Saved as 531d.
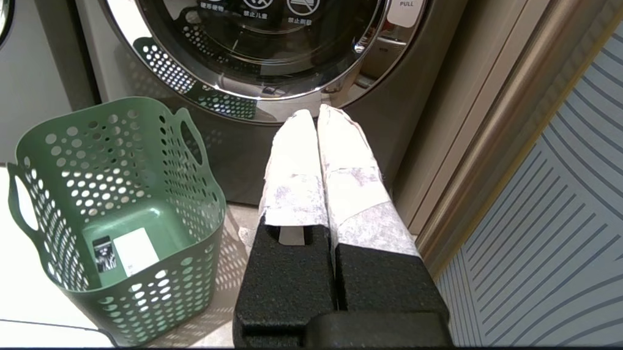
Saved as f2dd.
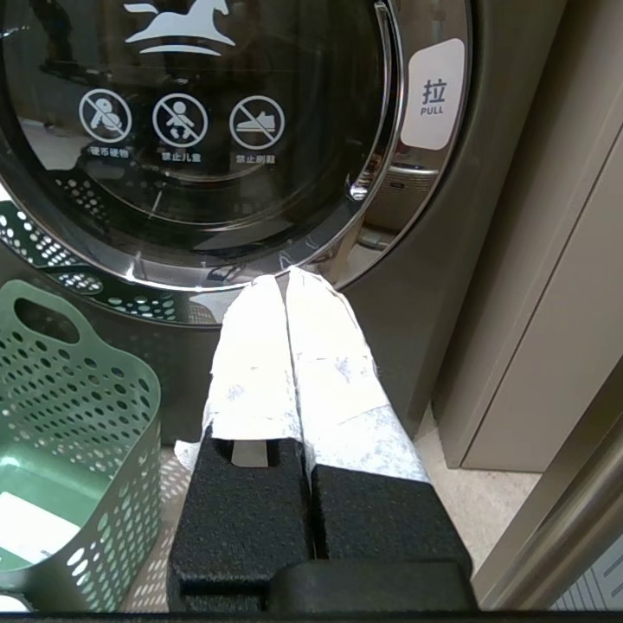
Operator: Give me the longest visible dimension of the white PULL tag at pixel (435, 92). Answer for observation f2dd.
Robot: 9.5 centimeters
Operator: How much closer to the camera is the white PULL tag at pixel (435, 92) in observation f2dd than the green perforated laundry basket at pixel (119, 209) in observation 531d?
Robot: 44.7 centimeters
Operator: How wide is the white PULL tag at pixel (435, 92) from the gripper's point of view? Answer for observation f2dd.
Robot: 4.9 centimeters
